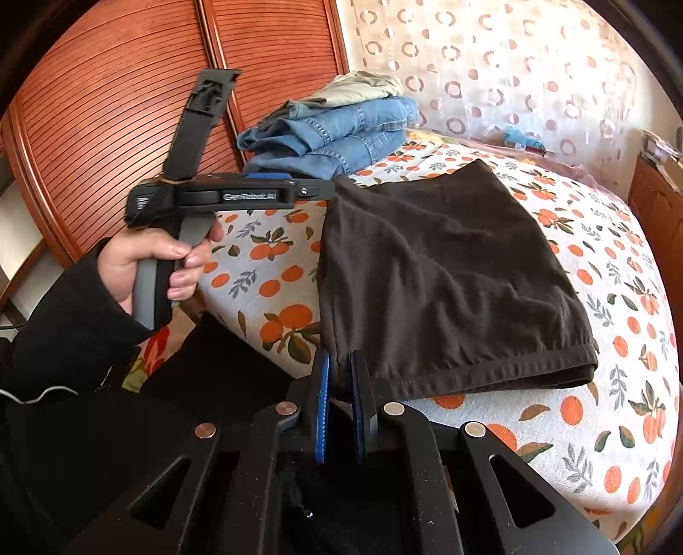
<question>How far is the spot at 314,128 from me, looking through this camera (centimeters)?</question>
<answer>32.4</answer>
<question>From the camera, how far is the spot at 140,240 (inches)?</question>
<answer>6.3</answer>
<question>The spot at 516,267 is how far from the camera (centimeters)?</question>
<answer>18.3</answer>
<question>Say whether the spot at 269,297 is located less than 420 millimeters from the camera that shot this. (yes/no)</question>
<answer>yes</answer>
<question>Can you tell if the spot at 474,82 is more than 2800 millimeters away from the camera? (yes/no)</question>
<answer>no</answer>
